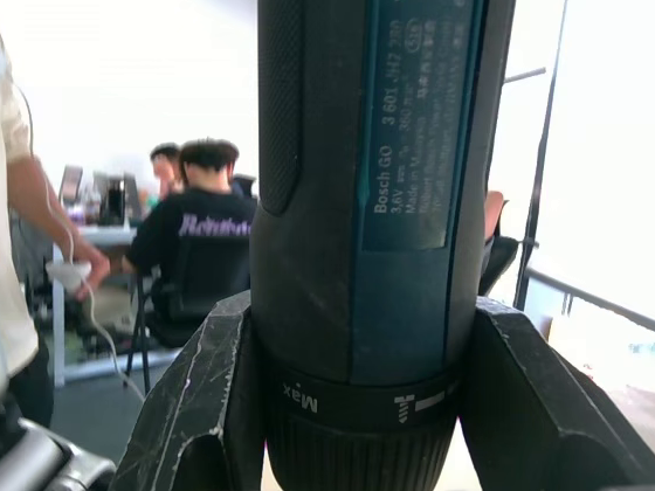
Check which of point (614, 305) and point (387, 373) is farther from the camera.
point (614, 305)
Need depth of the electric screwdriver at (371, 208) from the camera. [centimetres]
about 6.2 cm
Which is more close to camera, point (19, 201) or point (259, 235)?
point (259, 235)
